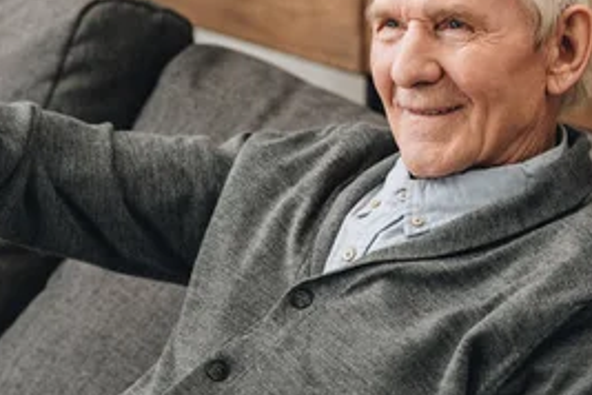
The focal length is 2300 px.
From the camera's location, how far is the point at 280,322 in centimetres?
201

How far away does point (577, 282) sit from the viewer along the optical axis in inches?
73.7

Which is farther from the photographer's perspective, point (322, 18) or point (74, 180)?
point (322, 18)

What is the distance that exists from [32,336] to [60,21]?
14.8 inches

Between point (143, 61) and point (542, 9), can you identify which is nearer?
point (542, 9)

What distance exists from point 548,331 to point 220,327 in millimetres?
351

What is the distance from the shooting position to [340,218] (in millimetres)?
2100

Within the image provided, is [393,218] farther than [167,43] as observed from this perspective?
No

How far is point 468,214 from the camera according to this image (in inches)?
77.2

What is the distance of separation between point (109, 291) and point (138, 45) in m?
0.33

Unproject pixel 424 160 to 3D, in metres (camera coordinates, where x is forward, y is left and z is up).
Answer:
(2.01, -0.11, 0.03)

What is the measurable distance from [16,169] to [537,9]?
52 centimetres

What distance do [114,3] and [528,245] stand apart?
84 cm

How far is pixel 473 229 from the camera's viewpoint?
195 centimetres

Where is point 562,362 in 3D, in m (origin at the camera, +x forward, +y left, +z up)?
(1.86, -0.21, -0.13)

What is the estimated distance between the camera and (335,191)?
215cm

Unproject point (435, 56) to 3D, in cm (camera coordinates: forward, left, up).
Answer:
(199, -12, 12)

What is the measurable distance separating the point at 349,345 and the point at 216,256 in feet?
0.72

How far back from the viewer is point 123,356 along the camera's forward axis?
7.77ft

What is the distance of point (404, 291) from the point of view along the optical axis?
1963mm

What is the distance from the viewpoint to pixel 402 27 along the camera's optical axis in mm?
2027
